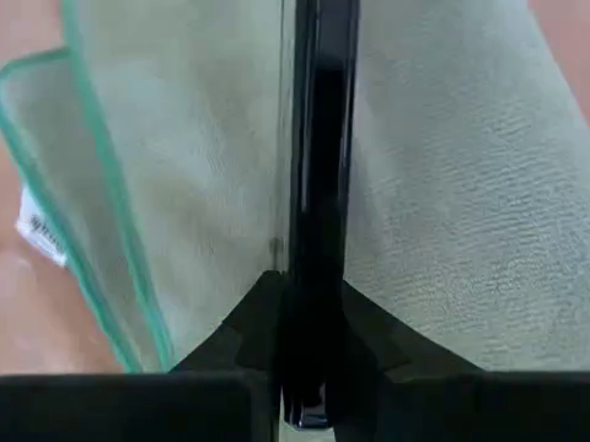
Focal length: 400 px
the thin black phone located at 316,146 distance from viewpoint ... 73 millimetres
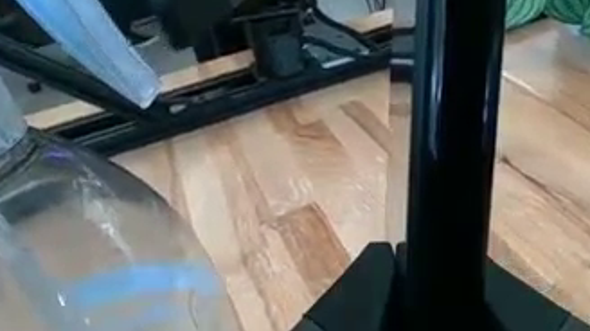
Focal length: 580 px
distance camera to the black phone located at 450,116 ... 73 millimetres
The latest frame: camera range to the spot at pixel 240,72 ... 667 millimetres
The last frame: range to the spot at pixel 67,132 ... 641 millimetres
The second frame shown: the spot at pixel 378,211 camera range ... 408 millimetres
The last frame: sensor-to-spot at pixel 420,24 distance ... 73 millimetres
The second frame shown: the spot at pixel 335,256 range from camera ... 380 millimetres
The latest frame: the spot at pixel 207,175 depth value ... 519 millimetres
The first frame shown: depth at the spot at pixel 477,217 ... 132 millimetres
